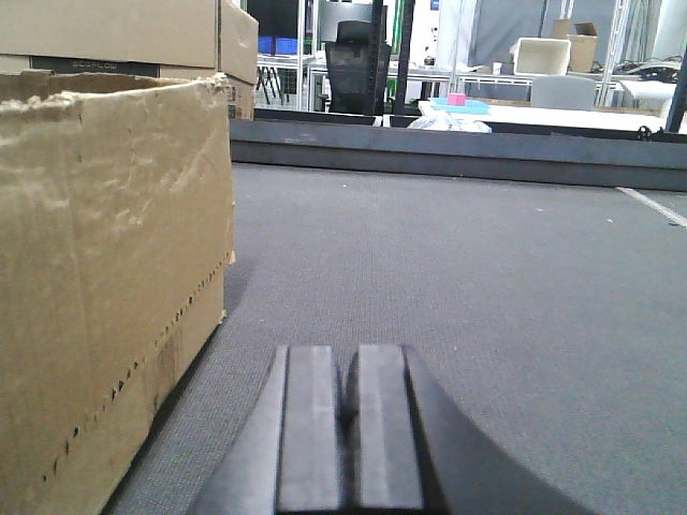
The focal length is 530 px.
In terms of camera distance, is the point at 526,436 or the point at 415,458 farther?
the point at 526,436

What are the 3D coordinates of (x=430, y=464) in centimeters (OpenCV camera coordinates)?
(1.2, 3.1, 7.4)

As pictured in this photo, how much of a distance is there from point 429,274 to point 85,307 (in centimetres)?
39.7

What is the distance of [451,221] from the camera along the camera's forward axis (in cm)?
73.7

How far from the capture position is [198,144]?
338mm

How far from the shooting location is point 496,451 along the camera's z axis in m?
0.079

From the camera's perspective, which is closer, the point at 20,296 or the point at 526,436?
the point at 20,296

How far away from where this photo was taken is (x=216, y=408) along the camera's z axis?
34.1cm

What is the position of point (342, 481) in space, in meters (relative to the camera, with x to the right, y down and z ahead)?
(0.000, 0.034, 0.075)

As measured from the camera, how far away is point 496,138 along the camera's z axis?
1.028 m

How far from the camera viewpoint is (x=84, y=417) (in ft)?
0.761

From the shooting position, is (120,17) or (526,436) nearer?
(526,436)

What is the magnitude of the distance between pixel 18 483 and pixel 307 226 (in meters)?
0.517

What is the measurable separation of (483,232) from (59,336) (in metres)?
0.577

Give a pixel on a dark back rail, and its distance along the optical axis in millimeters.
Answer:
(450, 151), 1041 millimeters

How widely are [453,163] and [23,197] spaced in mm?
944

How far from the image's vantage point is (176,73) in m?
0.866

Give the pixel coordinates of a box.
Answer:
(107,268)

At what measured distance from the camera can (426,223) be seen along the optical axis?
0.722 meters
